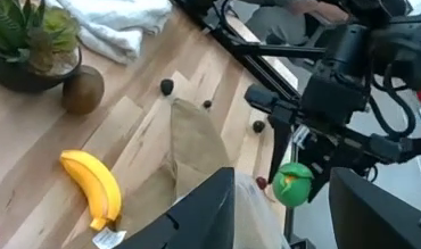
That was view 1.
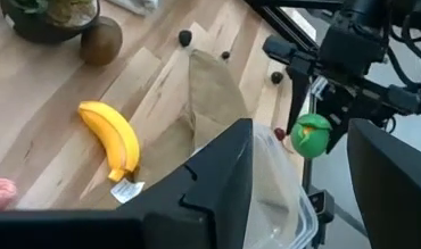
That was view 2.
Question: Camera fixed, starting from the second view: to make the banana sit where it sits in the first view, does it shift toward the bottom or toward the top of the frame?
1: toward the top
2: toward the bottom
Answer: 2

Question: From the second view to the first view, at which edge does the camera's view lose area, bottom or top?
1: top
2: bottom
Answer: 2

